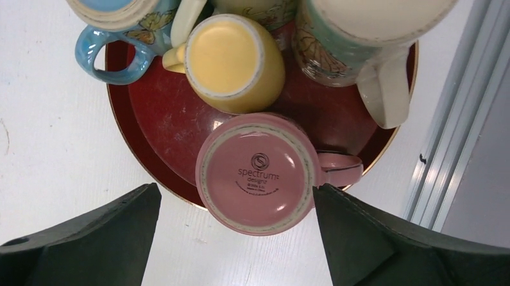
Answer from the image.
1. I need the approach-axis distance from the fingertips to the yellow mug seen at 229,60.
3.5 in
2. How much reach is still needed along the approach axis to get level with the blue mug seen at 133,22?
4.3 in
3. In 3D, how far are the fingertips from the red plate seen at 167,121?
7.5 in
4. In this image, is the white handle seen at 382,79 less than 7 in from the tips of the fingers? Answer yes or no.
yes
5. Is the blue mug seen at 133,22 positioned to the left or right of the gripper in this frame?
left
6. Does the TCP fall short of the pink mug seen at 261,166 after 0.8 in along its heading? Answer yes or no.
yes
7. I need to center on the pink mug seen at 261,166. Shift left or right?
right
